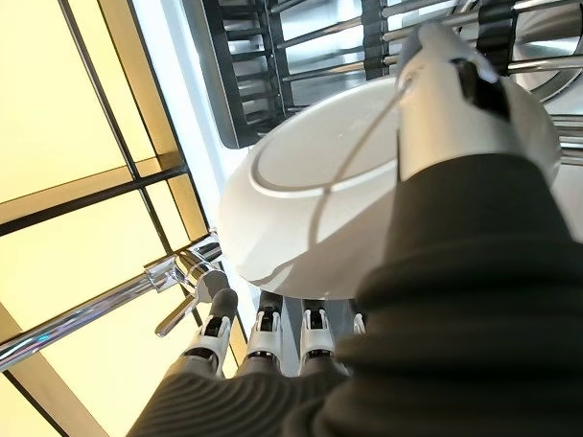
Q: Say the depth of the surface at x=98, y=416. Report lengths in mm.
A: around 432 mm
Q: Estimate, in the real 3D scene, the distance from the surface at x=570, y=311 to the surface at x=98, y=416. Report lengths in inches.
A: around 22.9 in
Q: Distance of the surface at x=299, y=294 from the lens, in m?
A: around 0.117 m
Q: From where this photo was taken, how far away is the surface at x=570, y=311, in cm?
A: around 4.6 cm
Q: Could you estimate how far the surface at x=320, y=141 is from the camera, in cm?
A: around 16.1 cm
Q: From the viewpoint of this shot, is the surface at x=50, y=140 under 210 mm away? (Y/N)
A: N
